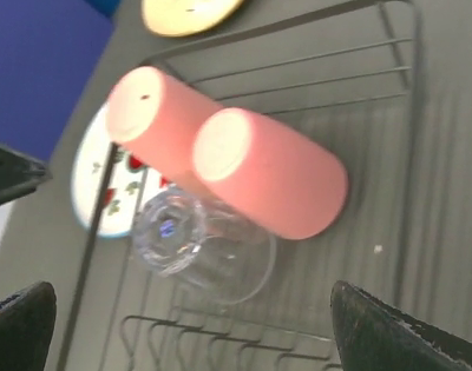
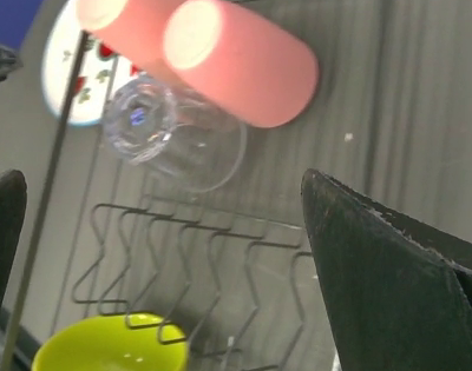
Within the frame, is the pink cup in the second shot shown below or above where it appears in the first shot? above
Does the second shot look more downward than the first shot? yes
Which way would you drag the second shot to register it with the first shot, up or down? down
